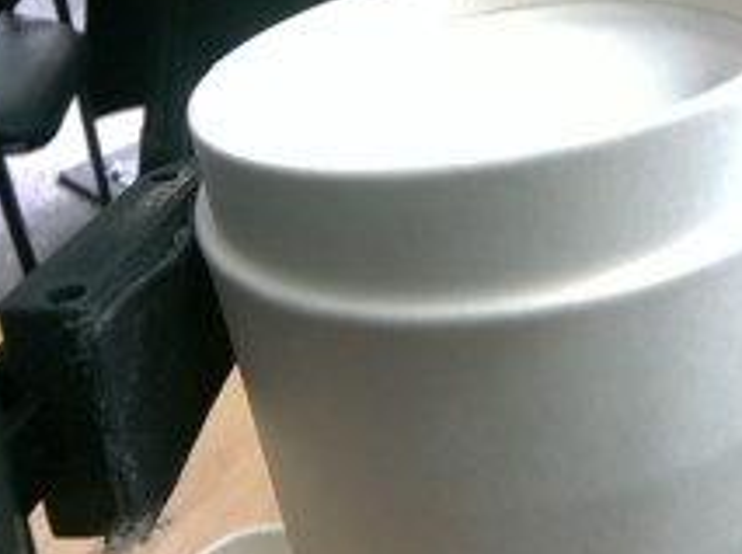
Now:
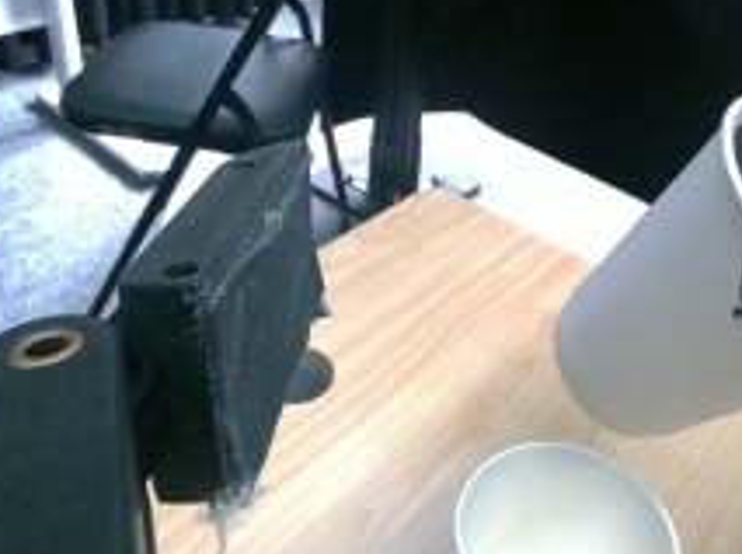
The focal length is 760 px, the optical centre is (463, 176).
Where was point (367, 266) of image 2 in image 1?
hidden
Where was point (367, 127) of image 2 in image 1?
[136, 119]
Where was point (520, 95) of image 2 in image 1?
hidden
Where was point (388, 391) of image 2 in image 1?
hidden
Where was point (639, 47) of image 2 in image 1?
hidden
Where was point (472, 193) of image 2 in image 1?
hidden
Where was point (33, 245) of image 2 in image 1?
out of view
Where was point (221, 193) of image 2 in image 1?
on the gripper
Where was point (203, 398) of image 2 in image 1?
on the gripper
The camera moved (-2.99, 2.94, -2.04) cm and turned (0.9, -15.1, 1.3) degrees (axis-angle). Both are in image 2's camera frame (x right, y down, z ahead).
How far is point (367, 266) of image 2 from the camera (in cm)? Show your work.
Match in image 1: hidden, so can't triangulate
Depth by eye ~ 59.1 cm
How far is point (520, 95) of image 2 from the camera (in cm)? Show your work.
Match in image 1: hidden, so can't triangulate
Depth by eye ~ 159.4 cm
